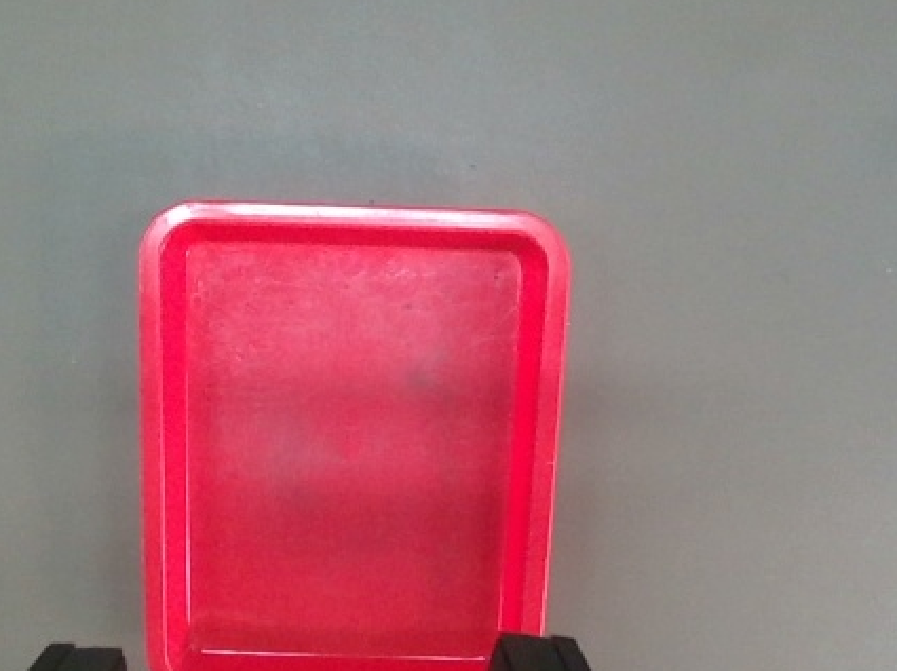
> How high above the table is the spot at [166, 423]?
0.9 inches.
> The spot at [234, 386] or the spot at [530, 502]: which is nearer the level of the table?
The spot at [234, 386].
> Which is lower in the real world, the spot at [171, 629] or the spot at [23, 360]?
The spot at [23, 360].
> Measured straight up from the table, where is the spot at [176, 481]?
0.6 inches.
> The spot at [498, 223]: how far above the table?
0.9 inches.
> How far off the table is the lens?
21.1 inches.
